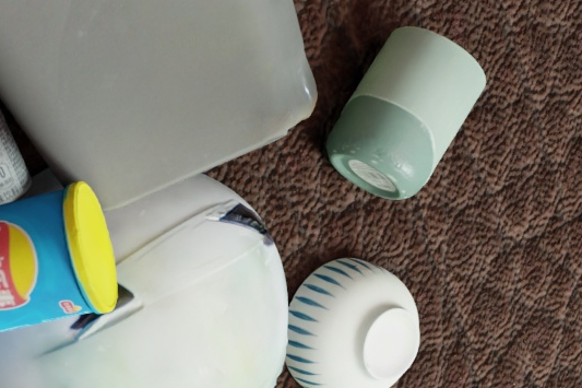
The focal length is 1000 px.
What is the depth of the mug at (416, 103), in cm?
77.0
